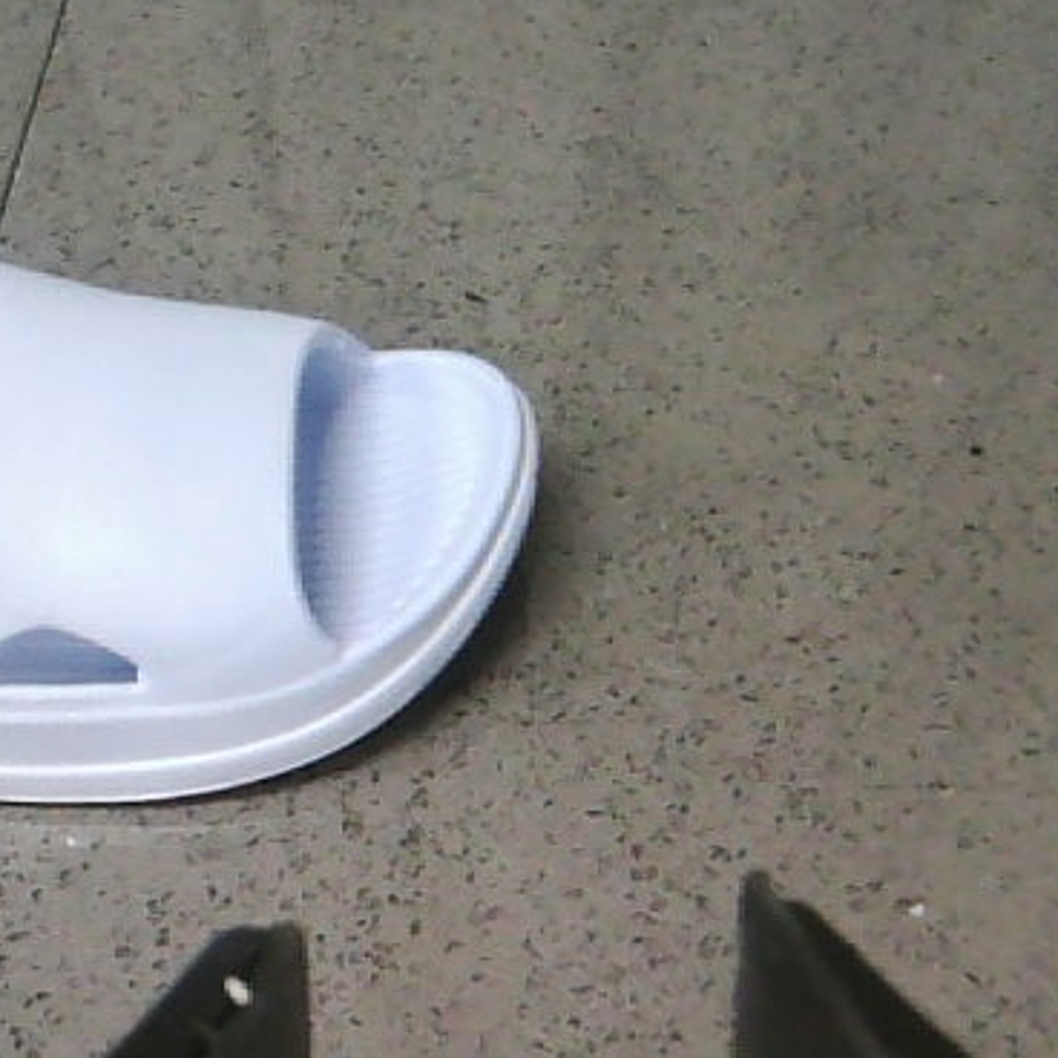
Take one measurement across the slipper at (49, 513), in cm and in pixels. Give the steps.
True size ~ 9.8 cm
Opposite edges: (25, 796), (69, 283)
Size in the image = sqrt((69 - 25)**2 + (796 - 283)**2) = 515 px
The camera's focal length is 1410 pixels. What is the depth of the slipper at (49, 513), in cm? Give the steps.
Distance from the camera = focal length * true size / size in the image = 1410 * 9.8 / 515 = 26.8 cm
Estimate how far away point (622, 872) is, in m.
0.257
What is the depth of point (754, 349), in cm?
34.4
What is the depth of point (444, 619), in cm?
26.2
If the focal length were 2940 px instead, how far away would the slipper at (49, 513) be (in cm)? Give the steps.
Distance from the camera = focal length * true size / size in the image = 2940 * 9.8 / 515 = 55.9 cm
